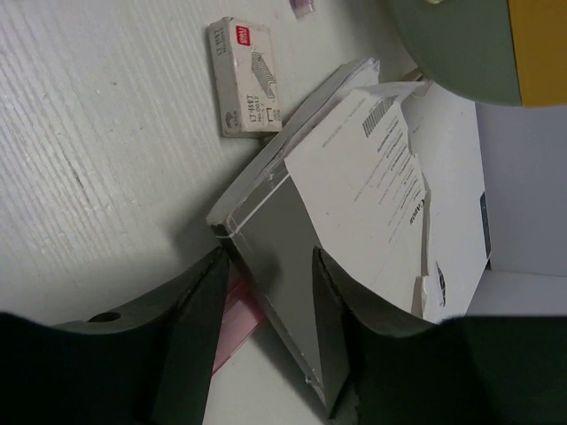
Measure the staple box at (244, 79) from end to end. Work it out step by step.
Real span ≈ 5.5 cm
Endpoints: (237, 19), (252, 135)
Span in the image = √((252 − 237)² + (135 − 19)²) = 117 px
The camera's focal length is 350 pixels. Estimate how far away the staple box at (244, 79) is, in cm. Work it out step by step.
Distance = focal length × real span / span in the image = 350 × 5.5 / 117 = 16.5 cm
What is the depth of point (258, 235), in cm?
15.2
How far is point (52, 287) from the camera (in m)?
0.12
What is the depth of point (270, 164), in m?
0.16
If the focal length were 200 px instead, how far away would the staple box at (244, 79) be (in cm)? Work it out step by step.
Distance = focal length × real span / span in the image = 200 × 5.5 / 117 = 9.4 cm
